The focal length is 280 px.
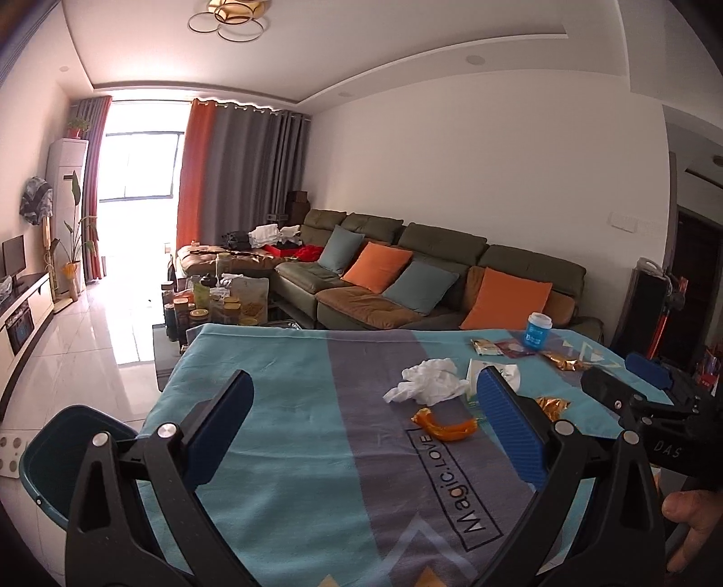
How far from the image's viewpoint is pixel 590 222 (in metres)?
1.303

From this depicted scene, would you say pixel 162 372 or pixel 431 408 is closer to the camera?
pixel 431 408

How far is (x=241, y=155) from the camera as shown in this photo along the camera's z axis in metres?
3.161

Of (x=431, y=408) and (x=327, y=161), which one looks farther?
(x=327, y=161)

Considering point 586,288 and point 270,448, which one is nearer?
point 270,448

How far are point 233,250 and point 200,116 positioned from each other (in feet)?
6.516

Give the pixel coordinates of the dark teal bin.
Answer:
[54,447]

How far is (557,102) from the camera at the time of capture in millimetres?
1270

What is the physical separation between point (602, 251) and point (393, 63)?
2.277 m

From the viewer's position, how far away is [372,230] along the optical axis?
7.914 feet

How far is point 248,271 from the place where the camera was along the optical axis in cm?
224.1

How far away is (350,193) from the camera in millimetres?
3013

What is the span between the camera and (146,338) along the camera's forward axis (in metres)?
1.575

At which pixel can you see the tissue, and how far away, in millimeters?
(429, 382), 329 millimeters

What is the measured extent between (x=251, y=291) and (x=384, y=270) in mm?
1108

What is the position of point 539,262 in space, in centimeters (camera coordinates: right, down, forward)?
(107.4, -18.5, 146.5)

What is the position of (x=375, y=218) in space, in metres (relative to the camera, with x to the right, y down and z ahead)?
(0.089, -0.672, 2.474)

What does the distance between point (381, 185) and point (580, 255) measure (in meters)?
1.954

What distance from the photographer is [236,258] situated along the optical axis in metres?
2.181
